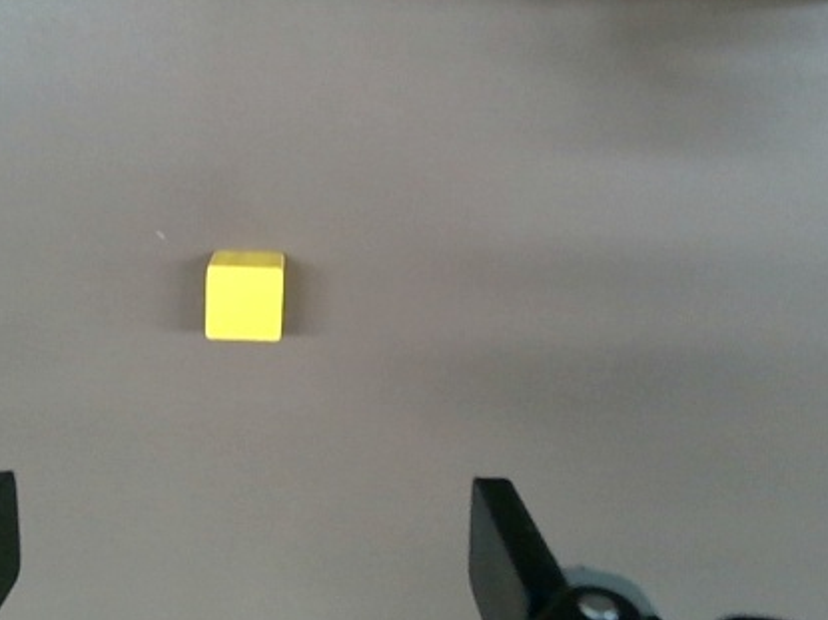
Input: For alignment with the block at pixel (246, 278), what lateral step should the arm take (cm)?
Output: For the block at pixel (246, 278): 2.2 centimetres to the left.
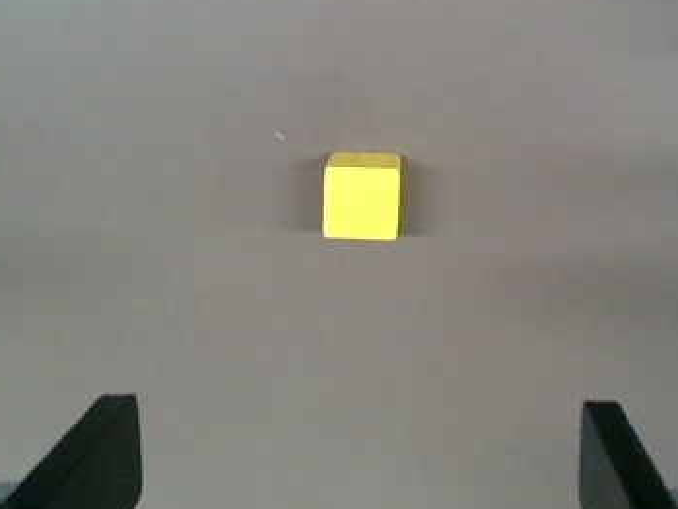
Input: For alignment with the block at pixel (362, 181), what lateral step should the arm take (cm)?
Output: For the block at pixel (362, 181): 2.2 centimetres to the left.
